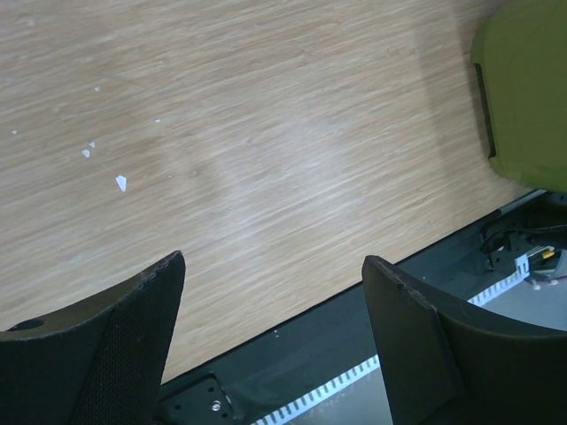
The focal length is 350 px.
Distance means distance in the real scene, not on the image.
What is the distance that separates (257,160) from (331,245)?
0.14 metres

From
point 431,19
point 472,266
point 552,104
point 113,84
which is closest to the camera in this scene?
point 113,84

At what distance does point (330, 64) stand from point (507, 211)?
0.34 meters

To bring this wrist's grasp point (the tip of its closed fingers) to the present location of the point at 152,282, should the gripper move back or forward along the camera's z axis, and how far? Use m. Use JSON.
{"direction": "back", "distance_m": 0.043}

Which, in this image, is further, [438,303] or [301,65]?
[301,65]

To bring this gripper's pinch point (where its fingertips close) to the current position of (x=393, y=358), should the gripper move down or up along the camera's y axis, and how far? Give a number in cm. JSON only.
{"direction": "down", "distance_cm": 2.7}

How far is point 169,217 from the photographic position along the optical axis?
364mm

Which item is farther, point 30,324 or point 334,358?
point 334,358

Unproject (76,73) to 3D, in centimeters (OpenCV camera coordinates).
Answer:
(-19.3, -13.0, 31.9)

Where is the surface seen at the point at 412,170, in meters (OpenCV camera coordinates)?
(0.165, -0.057, 0.446)

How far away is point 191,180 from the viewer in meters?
0.36

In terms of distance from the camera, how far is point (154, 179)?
13.93 inches

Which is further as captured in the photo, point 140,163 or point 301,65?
point 301,65

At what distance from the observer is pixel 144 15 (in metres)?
0.33

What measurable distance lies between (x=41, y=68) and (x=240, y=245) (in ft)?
0.83

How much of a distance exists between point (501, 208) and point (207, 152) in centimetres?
42.5

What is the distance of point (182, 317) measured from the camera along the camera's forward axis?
1.266 feet

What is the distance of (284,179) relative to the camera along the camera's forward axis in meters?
0.40

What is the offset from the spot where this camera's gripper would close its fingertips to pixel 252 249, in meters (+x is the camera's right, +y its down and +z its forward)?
(-0.034, 0.021, 0.248)

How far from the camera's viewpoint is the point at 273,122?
38.1 centimetres

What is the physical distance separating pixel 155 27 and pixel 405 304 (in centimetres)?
35.0

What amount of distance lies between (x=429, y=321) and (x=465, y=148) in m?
0.45

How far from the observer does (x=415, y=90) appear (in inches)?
16.89

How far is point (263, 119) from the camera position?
37.8cm

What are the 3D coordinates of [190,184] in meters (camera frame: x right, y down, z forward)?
(-0.099, -0.031, 0.365)

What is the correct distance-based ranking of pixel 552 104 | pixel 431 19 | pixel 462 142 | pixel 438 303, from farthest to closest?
pixel 462 142, pixel 431 19, pixel 552 104, pixel 438 303

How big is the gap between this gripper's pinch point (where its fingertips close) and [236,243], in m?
0.25
